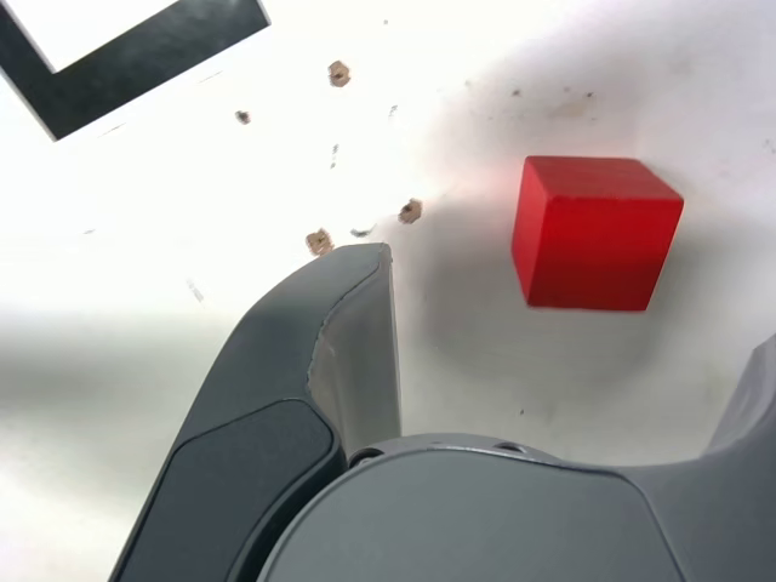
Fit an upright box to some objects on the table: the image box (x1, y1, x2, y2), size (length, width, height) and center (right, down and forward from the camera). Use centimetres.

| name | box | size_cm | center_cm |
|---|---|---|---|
| red cube | [512, 156, 684, 310] | [4.0, 3.9, 4.1] | [6.5, -2.2, 16.0] |

